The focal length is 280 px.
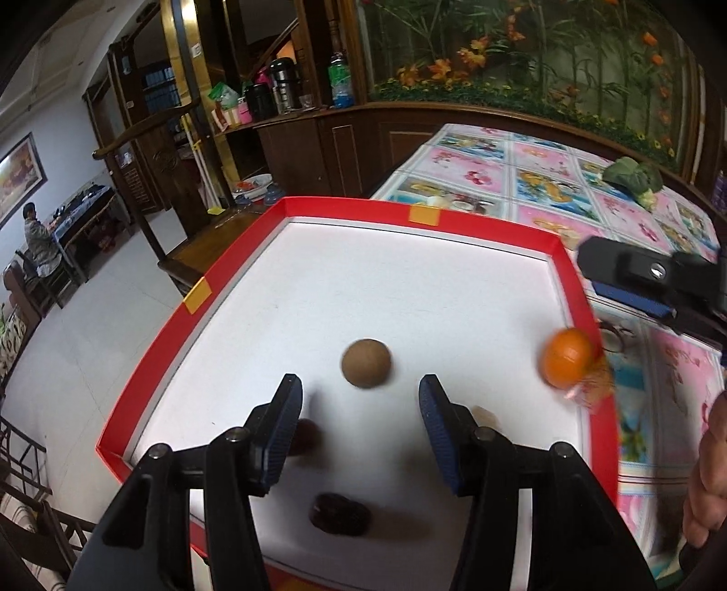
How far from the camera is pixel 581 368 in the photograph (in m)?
0.11

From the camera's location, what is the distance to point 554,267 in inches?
7.54

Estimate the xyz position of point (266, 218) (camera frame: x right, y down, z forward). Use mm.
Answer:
(-82, -78, 228)

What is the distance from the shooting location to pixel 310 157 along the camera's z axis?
1.30 m

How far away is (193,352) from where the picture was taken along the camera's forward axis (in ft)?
0.53

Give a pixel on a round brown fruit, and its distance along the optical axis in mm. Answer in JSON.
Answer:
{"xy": [366, 363], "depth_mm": 131}

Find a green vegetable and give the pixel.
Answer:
[632,177]

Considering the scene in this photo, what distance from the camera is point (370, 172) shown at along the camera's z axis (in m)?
1.39

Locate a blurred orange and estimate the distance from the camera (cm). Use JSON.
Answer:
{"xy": [568, 359], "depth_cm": 11.5}

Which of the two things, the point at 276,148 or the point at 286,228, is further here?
the point at 276,148

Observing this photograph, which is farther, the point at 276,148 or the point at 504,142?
the point at 276,148

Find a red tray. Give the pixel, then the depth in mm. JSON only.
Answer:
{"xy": [146, 387], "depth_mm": 126}

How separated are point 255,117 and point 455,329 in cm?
165.4

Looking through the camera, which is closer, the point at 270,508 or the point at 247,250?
the point at 270,508

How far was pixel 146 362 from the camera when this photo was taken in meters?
0.13

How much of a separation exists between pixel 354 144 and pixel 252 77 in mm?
1009

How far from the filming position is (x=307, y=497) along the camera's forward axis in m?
0.10

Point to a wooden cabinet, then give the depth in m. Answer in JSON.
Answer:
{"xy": [318, 150], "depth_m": 1.256}

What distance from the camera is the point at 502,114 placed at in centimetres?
87.2

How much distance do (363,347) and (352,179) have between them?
1.47 meters

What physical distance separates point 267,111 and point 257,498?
5.590 feet

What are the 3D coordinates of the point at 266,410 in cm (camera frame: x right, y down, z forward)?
(-3.3, 3.6, 8.8)
